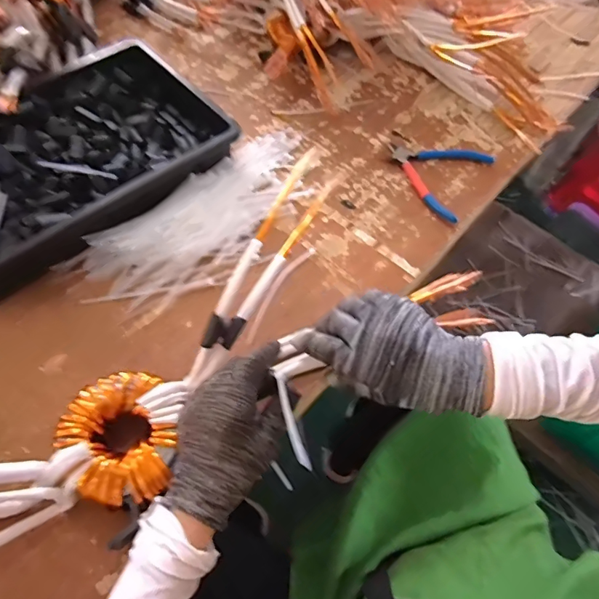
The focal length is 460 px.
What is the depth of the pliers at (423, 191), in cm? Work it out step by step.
Edges: (391, 157), (495, 157)
Actual size across the line of sight ≈ 14.1 cm
Apparent size = 495 − 391 = 104 px
Depth = focal length × actual size / apparent size = 460 × 14.1 / 104 = 62.4 cm
